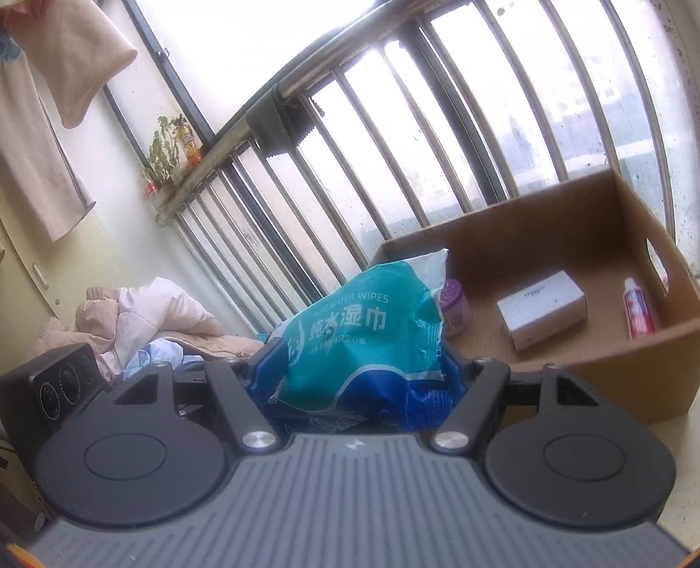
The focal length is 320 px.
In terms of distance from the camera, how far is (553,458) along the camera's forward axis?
0.046 m

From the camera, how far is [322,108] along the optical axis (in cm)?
84.8

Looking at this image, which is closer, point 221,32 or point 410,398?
point 410,398

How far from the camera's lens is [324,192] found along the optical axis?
97.6 centimetres

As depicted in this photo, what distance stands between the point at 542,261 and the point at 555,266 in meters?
0.023

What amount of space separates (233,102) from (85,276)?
2.868 ft

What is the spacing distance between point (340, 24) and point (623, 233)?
794 mm

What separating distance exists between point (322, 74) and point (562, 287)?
743mm

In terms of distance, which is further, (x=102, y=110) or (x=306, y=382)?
(x=102, y=110)

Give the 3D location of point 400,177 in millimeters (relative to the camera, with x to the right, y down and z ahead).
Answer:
(124, -241, 840)

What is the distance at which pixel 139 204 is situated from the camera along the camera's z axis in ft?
4.992

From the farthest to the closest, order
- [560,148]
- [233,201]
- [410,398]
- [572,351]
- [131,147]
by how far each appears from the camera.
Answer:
[131,147] → [233,201] → [560,148] → [572,351] → [410,398]

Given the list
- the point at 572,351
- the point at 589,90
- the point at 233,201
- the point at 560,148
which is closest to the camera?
the point at 572,351

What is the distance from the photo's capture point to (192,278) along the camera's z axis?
5.672 ft

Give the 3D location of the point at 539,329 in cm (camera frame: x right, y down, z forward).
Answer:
(22.3, 7.4, 34.1)

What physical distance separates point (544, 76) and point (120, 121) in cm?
202.5

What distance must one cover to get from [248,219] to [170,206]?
0.561 metres

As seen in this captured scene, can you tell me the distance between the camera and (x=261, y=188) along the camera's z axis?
44.54 inches

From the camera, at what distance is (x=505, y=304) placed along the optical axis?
1.256 feet

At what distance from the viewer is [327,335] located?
12.6 cm

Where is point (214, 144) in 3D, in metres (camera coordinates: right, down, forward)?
(-0.553, -0.491, 1.147)

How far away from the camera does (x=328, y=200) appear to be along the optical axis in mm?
983

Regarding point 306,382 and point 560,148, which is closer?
point 306,382
